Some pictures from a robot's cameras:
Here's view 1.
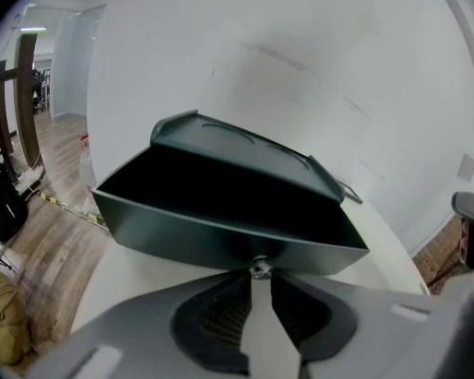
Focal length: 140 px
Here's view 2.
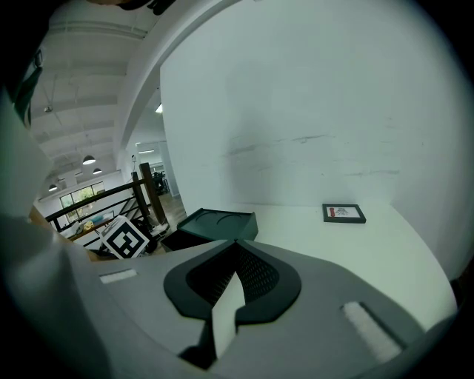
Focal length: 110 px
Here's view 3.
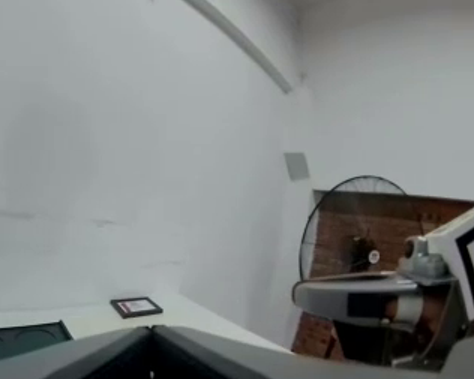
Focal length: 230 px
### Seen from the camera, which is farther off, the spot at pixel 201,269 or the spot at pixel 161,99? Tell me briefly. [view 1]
The spot at pixel 161,99, I'd say.

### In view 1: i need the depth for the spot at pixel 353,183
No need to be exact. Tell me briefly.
Roughly 510mm.

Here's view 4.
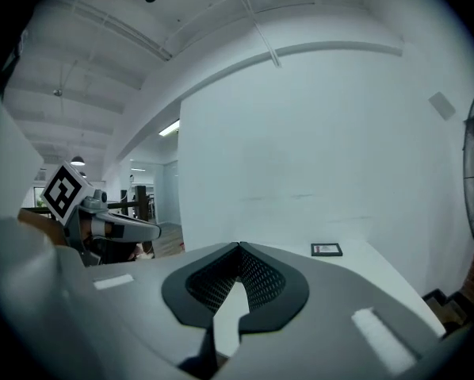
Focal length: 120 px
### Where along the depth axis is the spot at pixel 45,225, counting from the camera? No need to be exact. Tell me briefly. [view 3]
Its depth is about 449mm.

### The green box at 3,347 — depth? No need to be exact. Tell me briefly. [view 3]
It's about 177mm away.

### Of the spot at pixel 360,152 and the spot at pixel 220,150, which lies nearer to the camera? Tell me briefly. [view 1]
The spot at pixel 220,150 is closest.

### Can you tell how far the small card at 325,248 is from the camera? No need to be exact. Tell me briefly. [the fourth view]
About 490mm from the camera.

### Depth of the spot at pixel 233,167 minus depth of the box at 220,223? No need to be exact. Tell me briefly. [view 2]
by 225mm

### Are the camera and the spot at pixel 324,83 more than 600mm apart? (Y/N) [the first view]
N.

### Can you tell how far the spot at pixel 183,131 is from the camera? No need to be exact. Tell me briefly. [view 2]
The camera is 693mm from the spot at pixel 183,131.

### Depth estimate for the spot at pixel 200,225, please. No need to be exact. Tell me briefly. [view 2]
Roughly 358mm from the viewpoint.

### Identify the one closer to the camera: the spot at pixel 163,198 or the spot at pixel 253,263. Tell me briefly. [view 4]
The spot at pixel 253,263 is nearer the lens.

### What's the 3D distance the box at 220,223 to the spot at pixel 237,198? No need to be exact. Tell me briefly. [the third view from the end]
Approximately 285mm.

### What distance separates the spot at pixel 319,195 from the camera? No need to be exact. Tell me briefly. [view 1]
It's roughly 155mm from the lens.

